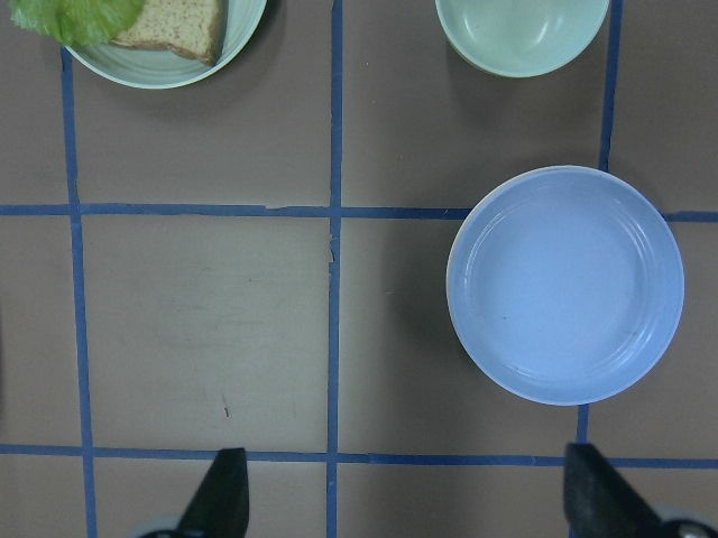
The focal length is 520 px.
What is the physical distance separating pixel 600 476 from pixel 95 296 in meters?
0.482

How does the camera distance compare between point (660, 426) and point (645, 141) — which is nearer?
point (645, 141)

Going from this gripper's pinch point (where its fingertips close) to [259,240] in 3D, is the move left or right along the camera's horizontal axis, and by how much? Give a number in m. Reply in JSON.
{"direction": "left", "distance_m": 0.108}

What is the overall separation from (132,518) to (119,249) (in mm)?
273

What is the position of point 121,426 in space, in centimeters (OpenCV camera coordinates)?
(-23.6, 15.3, 51.1)

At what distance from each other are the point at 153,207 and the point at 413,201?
241mm

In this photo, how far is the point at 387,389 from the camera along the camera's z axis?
0.501m

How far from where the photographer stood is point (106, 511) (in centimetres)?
52.3

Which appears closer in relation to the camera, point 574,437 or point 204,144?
point 204,144

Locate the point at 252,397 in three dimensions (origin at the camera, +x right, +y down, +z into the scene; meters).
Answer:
(-0.106, 0.122, 0.504)

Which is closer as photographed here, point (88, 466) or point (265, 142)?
point (265, 142)

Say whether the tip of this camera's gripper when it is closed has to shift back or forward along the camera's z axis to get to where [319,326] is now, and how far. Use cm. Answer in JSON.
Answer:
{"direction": "forward", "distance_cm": 33.4}

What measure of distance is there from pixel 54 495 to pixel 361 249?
1.307 feet

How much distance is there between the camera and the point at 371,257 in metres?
0.485

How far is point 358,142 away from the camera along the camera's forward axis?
0.471m

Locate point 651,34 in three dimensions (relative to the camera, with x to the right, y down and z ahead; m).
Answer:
(0.254, -0.208, 0.454)

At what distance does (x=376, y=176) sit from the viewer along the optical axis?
1.559ft

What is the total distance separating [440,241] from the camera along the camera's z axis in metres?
0.482

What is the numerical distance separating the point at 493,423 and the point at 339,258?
0.717 ft

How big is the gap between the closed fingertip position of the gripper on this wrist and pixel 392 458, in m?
0.371

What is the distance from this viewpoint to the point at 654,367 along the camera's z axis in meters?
0.496

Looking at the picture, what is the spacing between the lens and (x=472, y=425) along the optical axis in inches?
19.88

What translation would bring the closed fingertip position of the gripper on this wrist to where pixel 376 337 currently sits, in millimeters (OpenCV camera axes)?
(1, 6, 335)

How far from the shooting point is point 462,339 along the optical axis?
0.461m

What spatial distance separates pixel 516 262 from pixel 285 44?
286mm
